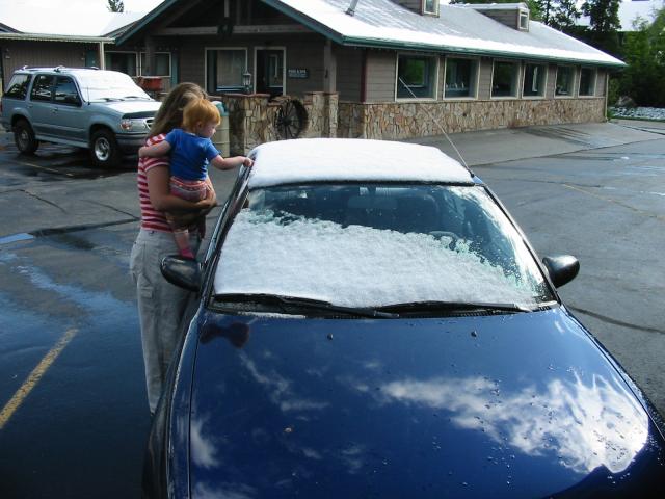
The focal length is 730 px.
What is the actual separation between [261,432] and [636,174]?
685 inches

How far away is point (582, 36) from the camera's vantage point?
5753 centimetres

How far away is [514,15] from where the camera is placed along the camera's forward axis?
32125 millimetres

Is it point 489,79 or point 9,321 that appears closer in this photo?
point 9,321

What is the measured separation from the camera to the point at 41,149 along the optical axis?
736 inches

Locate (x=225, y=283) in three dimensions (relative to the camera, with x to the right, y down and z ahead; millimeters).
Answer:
(-489, 155, 3344)

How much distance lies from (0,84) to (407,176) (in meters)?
26.4

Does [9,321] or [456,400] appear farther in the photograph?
[9,321]

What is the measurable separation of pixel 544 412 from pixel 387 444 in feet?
2.06

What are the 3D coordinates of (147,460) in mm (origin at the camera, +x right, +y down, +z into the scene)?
(-683, 775, 2682)

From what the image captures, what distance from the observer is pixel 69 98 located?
15.9m

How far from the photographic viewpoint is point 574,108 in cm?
3347

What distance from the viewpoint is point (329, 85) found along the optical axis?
20.2 m

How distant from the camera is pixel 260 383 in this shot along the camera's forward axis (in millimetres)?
2744

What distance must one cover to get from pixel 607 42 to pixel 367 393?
196 feet

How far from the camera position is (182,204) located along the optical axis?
4.10 m

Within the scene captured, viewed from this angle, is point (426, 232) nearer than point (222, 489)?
No

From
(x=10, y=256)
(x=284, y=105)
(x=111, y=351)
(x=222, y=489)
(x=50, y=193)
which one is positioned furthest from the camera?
(x=284, y=105)

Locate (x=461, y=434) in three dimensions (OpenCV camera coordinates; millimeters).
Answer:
(444, 633, 2498)

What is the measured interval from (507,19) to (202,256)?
30.7 m

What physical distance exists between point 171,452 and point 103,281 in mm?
5261

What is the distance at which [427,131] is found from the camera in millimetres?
23453

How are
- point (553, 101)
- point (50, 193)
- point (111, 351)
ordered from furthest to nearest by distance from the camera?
1. point (553, 101)
2. point (50, 193)
3. point (111, 351)
